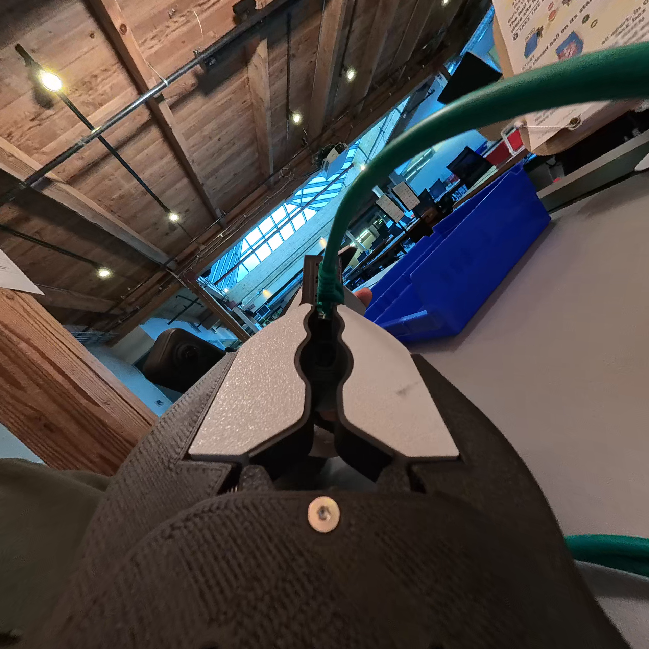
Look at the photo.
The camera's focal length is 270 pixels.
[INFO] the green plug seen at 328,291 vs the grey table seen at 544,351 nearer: the green plug
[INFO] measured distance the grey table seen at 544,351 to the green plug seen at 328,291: 0.21 meters
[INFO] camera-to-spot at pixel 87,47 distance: 2.07 meters
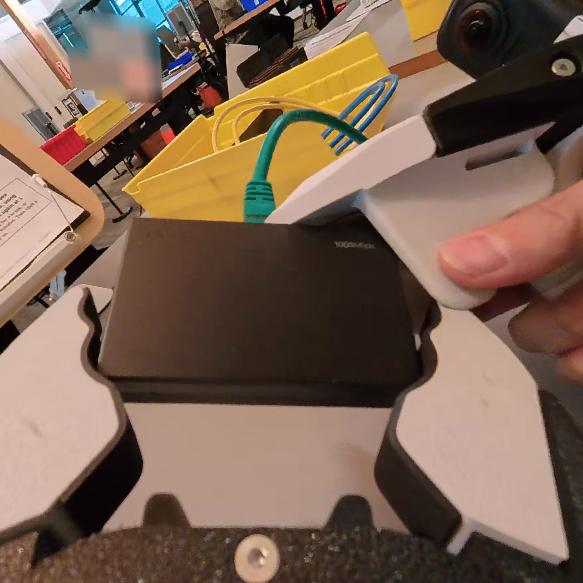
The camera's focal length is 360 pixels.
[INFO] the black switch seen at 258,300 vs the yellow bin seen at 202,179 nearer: the black switch
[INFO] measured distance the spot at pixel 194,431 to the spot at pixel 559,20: 0.29 meters
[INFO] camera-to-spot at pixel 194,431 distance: 0.25 meters
